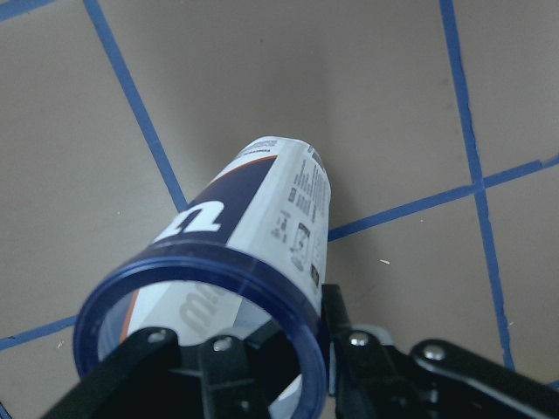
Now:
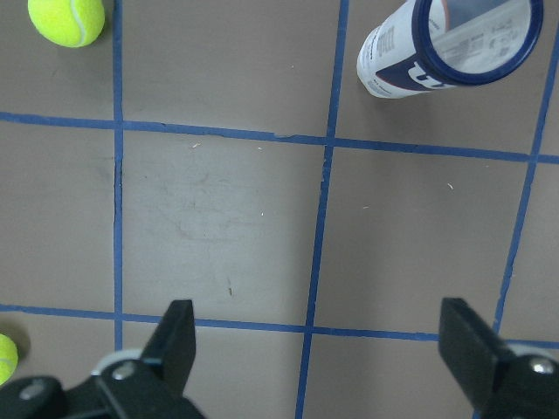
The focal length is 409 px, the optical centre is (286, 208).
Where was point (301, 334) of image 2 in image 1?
out of view
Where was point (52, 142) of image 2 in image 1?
out of view
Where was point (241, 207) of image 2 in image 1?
hidden
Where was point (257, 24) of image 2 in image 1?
[55, 193]
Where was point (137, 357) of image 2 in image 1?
on the gripper
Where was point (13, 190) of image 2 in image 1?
out of view
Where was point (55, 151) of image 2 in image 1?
out of view
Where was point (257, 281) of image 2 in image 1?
out of view
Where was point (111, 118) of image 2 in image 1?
out of view
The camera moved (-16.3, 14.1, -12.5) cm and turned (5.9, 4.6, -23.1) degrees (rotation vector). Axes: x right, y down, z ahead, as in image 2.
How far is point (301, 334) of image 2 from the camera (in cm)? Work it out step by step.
Match in image 1: out of view, so can't triangulate
Depth by eye: about 51.8 cm
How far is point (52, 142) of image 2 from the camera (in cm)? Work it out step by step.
Match in image 1: out of view, so can't triangulate
Depth by eye: about 45.8 cm
